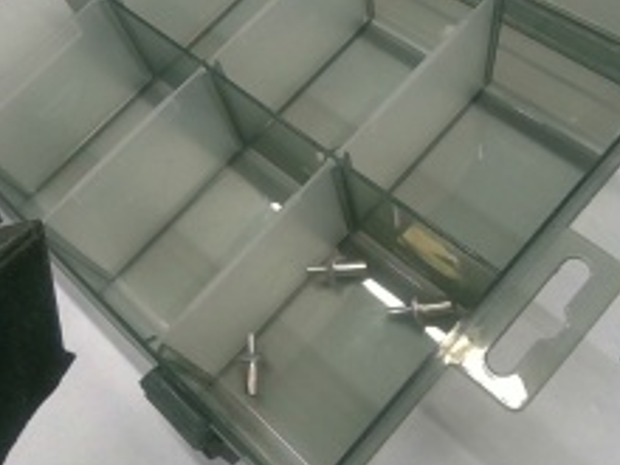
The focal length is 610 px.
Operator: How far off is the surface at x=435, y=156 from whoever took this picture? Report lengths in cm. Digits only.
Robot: 19.2
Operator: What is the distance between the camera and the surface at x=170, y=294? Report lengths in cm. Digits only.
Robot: 18.8
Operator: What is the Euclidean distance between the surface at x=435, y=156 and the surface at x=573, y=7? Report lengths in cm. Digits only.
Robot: 6.9
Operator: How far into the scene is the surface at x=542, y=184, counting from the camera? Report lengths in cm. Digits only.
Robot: 18.2
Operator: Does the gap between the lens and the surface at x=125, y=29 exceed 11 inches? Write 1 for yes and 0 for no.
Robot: 0
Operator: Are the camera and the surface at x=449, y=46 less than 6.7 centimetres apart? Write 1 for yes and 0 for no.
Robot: 0
